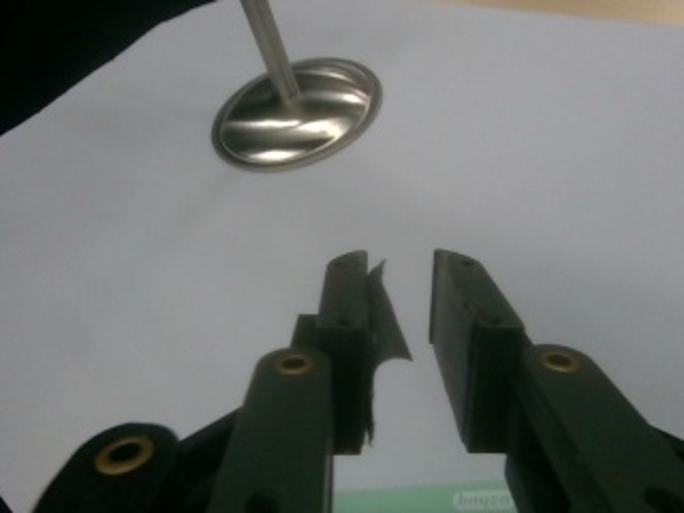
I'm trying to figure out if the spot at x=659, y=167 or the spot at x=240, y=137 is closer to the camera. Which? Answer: the spot at x=659, y=167
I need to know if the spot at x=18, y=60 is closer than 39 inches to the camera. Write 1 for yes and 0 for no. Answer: 1
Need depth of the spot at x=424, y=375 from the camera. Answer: 8.9 inches
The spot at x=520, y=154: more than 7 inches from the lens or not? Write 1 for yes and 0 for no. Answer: 1
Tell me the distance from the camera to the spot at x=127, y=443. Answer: 2.4 inches
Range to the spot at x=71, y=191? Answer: 15.5 inches
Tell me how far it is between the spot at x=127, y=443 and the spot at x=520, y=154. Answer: 11.5 inches
